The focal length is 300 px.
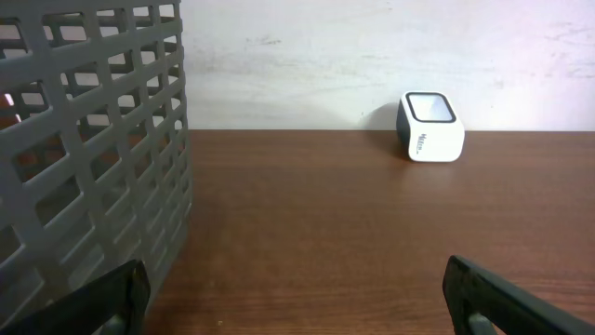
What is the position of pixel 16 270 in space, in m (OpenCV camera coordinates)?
(-0.109, 0.039, 0.116)

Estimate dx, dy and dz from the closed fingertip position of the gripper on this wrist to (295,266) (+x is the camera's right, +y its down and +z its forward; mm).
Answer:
(-2, 70, 224)

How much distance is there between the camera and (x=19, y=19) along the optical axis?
0.107 m

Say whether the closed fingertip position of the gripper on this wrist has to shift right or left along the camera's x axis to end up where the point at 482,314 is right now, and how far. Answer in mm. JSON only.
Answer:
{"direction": "right", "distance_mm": 48}

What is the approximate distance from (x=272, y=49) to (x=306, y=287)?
429mm

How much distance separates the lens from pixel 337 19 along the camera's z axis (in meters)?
0.532

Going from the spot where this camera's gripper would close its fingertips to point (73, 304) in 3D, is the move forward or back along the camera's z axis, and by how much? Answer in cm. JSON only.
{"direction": "back", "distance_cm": 2.9}

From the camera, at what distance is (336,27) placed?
53.9 centimetres

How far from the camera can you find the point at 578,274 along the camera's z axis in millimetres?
313

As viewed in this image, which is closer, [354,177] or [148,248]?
[148,248]

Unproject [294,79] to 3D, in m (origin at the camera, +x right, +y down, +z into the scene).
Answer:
(-0.008, -0.172, 0.585)

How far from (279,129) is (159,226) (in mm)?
409

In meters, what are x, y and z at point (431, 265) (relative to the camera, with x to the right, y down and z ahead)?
(0.143, 0.104, 0.322)

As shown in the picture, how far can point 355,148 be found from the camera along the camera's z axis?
56.3 centimetres

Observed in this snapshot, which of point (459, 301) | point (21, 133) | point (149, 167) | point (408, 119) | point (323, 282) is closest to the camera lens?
point (459, 301)

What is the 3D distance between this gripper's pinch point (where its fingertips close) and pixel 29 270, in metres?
0.112

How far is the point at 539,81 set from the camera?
59.1cm

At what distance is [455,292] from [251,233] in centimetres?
29.6

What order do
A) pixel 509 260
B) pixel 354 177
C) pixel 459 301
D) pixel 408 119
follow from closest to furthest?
1. pixel 459 301
2. pixel 509 260
3. pixel 354 177
4. pixel 408 119

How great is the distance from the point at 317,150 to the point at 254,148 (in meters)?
0.117

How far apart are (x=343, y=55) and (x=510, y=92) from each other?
0.350 meters

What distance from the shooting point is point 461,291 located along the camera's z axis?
8.6 centimetres

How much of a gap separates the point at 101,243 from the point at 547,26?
73.7 centimetres

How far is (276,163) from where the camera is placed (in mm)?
511

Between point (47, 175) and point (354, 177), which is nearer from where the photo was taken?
point (47, 175)

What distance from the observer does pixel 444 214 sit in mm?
398

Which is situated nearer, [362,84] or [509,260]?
[509,260]
